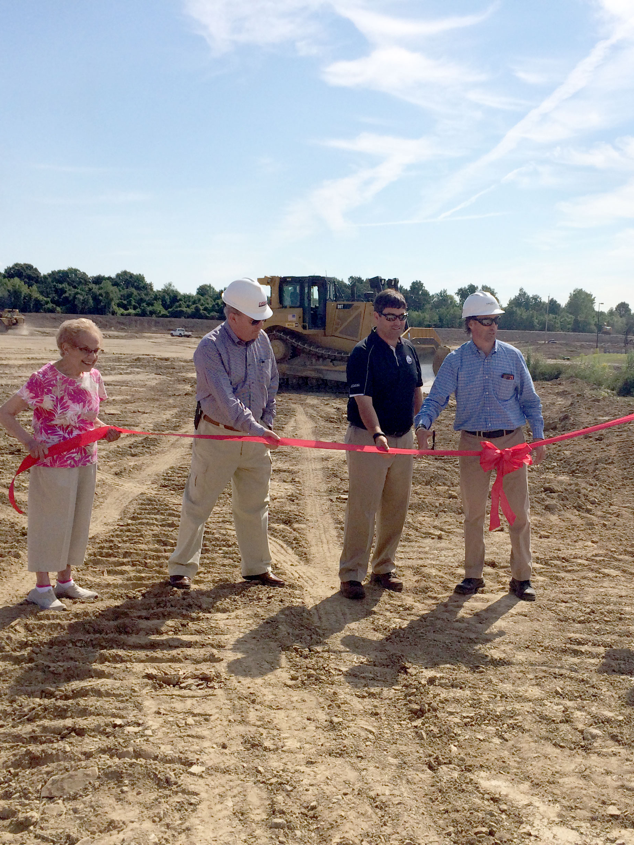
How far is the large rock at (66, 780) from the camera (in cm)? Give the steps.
Edge pixels: (40, 791), (97, 775)
Physical size ≈ 22.0 cm
Size in pixels = sqrt((97 - 40)^2 + (791 - 775)^2) = 59 px
Focal length ≈ 800 px
Depth = focal length * physical size / size in pixels = 800 * 22.0 / 59 = 298.3 cm
